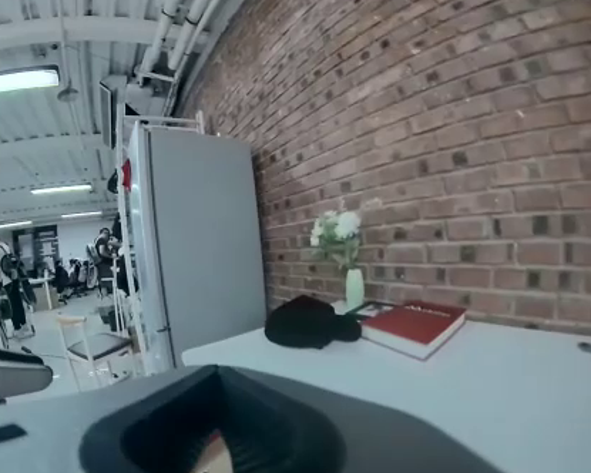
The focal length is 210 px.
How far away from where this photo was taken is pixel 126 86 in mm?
1414

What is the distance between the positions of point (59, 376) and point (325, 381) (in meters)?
2.14

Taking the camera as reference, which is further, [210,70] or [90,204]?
[90,204]

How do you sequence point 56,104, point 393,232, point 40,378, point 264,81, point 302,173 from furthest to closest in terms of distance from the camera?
point 56,104, point 264,81, point 302,173, point 393,232, point 40,378

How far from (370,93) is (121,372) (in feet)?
7.34

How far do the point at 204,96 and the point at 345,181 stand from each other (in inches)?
57.29

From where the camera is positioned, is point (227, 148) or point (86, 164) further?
point (86, 164)

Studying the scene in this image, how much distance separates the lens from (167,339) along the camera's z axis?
0.66m

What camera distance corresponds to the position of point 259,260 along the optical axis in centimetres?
101.8

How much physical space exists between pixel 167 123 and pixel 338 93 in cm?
114.6

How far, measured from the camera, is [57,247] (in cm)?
223.0

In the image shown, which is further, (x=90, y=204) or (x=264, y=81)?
(x=90, y=204)

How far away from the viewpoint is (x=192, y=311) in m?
0.75

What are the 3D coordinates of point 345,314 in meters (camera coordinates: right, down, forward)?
(0.157, 0.226, 0.643)

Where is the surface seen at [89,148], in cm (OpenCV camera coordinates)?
(-284.2, -144.8, 213.1)

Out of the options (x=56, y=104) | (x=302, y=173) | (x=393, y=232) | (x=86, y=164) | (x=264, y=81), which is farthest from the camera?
(x=86, y=164)

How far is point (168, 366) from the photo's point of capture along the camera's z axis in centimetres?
64.8

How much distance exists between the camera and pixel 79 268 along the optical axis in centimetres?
240.3

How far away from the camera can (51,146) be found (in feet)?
5.35

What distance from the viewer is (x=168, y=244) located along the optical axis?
70.7 cm

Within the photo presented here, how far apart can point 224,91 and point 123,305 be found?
80.29 inches

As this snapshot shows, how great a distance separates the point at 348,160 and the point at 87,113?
3000mm

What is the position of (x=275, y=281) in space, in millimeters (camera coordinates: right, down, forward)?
(-94, 223, 1072)
